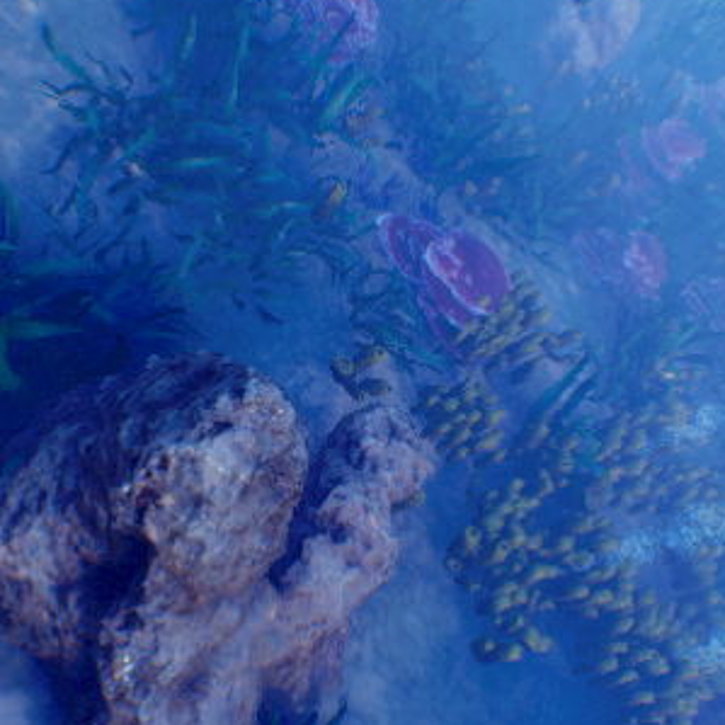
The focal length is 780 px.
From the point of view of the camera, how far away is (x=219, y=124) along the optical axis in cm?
760

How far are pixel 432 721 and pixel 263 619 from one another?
2.56 meters

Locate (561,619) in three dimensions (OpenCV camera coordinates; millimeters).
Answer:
(2050, 2667, 7950)

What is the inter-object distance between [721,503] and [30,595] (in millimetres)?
8435

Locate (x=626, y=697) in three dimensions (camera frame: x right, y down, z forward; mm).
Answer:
(2615, 3327, 7610)

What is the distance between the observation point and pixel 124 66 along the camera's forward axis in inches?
288

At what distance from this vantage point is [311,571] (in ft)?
16.8

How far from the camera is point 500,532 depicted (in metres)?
7.70

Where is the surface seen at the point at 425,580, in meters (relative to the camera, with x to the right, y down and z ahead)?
(0.59, 2.05, 7.18)

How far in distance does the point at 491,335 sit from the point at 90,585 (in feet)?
17.6

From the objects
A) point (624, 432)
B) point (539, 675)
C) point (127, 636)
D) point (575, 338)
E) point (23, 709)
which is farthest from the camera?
point (575, 338)

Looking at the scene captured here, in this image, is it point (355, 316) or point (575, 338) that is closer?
point (355, 316)

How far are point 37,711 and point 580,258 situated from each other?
29.2ft

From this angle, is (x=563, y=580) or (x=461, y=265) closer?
(x=563, y=580)

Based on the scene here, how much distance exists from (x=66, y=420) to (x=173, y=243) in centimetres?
280

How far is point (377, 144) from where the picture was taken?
30.5 ft

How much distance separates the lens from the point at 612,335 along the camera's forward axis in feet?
35.6

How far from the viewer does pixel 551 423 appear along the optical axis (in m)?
8.36

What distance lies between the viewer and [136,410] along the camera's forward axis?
14.2 feet

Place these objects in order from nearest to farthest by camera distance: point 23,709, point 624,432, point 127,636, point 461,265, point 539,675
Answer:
point 127,636 → point 23,709 → point 539,675 → point 461,265 → point 624,432

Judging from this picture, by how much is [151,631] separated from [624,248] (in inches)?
334

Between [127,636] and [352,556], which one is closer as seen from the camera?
[127,636]

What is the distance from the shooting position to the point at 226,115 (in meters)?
7.31
